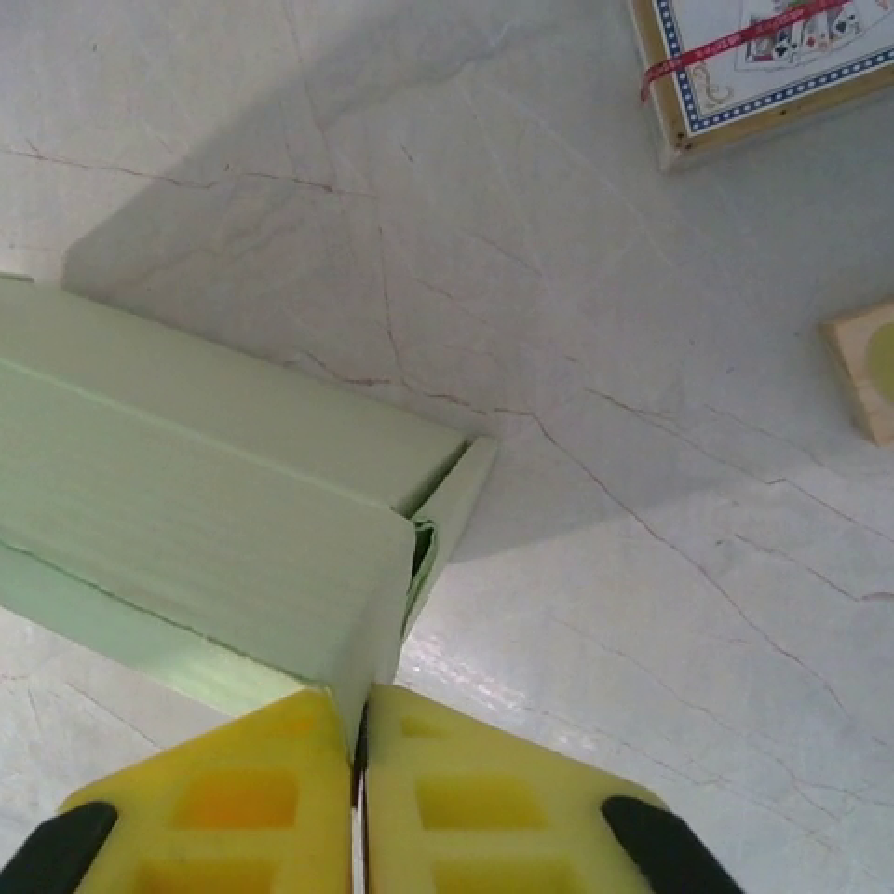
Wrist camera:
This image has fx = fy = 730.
Operator: To line up sideways with the box seen at (x=857, y=47), should the gripper move to the left or to the right? Return JSON.
Robot: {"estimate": "right"}
Operator: Does the small wooden block seen at (x=889, y=349) show up to the left of the hand in the frame? Return JSON.
Robot: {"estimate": false}
Operator: From what you can see on screen, is the small wooden block seen at (x=889, y=349) up or down from the box seen at (x=857, y=47)? Return JSON.
Robot: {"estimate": "down"}
Operator: Looking at this image, if the gripper moves 0.2 m forward, will the fingertips travel beyond the box seen at (x=857, y=47)? Return JSON.
Robot: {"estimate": true}
